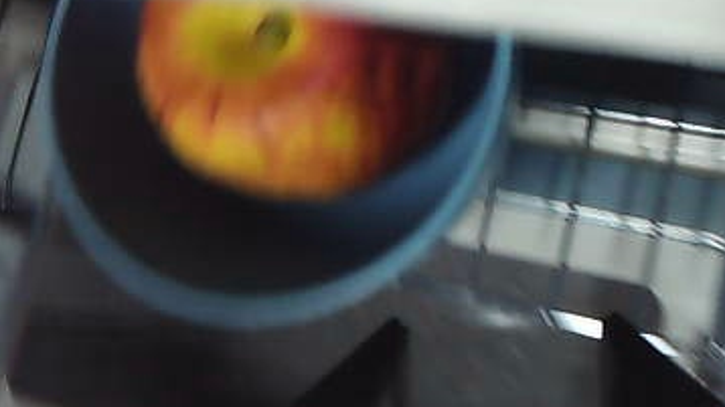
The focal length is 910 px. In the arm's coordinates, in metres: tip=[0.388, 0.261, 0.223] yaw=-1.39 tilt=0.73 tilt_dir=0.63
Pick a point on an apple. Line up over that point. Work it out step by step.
Apple: at (272, 94)
Going straight down, the gripper lands at: (708, 370)
Error right in the picture ≈ -0.073 m
Error up in the picture ≈ 0.057 m
Picture right, in the arm's axes = (cos(yaw), sin(yaw)) = (cos(-1.39), sin(-1.39)) = (0.180, -0.984)
Picture up, in the arm's axes = (-sin(yaw), cos(yaw)) = (0.984, 0.180)
Move = error right × picture right + error up × picture up = -0.073 × (0.180, -0.984) + 0.057 × (0.984, 0.180) = (0.043, 0.082) m
New position = tip + move = (0.388, 0.261) + (0.043, 0.082) = (0.431, 0.343) m
Distance to move = √(0.043² + 0.082²) = 0.093 m
Lined up to begin with (within 0.02 m)? 0.093 ≥ 0.02, so no
